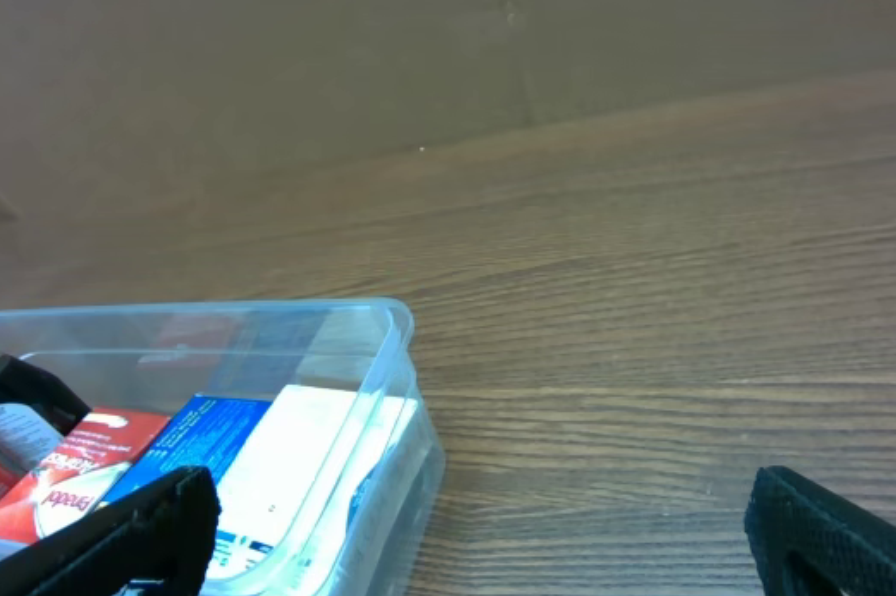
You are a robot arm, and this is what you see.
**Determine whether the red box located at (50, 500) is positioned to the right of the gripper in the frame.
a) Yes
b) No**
b

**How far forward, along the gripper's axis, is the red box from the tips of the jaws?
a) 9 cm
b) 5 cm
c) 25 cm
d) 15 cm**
d

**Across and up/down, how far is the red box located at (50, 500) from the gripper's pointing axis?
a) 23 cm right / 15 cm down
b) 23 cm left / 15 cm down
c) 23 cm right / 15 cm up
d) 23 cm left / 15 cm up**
b

